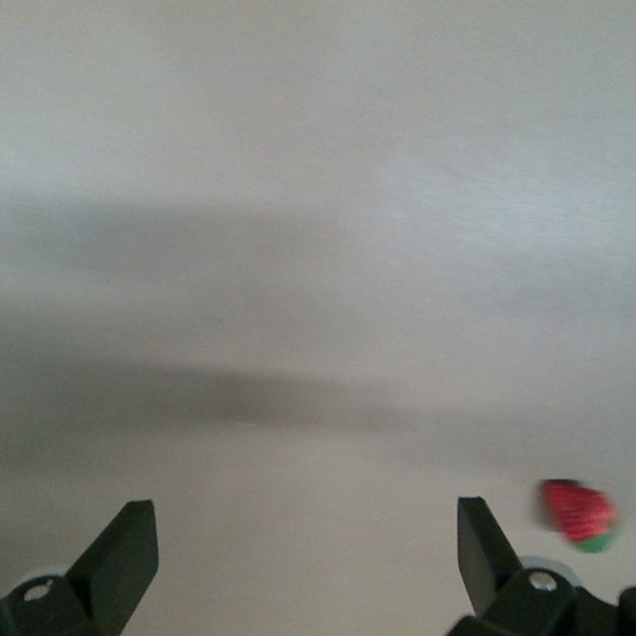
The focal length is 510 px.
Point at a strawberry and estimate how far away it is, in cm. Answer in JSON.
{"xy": [578, 513], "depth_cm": 26.4}
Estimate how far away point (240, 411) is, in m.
0.269
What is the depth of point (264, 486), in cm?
27.8
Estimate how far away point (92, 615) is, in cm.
11.1
